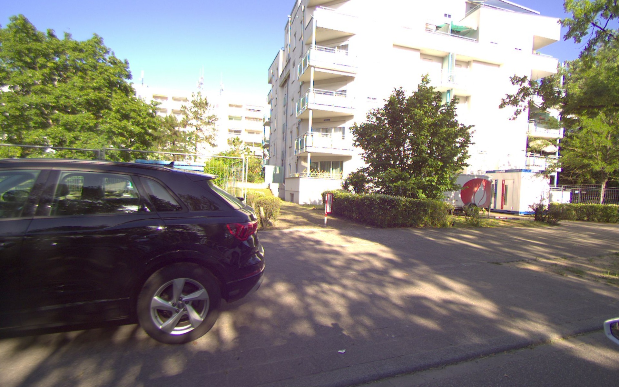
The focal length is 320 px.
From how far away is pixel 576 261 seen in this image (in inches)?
270

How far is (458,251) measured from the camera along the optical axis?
7.38 metres

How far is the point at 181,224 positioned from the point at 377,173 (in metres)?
10.1

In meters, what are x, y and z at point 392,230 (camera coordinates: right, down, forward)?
(2.42, 1.00, 9.52)

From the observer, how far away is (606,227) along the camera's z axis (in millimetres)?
12900

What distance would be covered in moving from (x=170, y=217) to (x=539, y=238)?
1062 centimetres

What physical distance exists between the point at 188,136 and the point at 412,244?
41.7 m

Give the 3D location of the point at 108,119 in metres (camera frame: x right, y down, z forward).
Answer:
(-12.25, -4.39, 19.07)

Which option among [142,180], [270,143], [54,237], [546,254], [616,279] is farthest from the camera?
[270,143]

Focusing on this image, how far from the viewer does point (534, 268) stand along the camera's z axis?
6071 millimetres

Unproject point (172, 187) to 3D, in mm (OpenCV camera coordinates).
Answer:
(-1212, -67, 2766)

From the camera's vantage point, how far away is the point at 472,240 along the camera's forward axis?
869 cm

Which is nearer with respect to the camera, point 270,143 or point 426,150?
point 426,150

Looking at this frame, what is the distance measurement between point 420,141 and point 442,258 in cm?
651

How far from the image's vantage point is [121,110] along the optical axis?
2020 cm

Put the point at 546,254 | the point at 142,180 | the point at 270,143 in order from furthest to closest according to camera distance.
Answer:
the point at 270,143 > the point at 546,254 > the point at 142,180

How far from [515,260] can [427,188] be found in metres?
6.24

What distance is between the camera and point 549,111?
33.6 feet

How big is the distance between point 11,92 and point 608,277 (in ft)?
93.3

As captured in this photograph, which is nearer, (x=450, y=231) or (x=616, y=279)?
(x=616, y=279)

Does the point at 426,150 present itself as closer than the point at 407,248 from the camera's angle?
No

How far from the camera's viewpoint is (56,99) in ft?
60.1

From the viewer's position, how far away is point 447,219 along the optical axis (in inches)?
459
